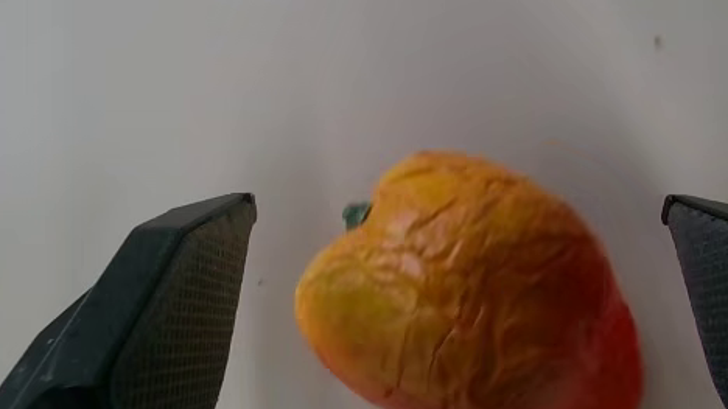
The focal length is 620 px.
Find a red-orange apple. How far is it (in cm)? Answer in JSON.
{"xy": [473, 325], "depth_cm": 9.7}
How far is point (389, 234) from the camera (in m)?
0.11
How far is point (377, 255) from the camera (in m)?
0.11
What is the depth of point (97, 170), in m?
0.15
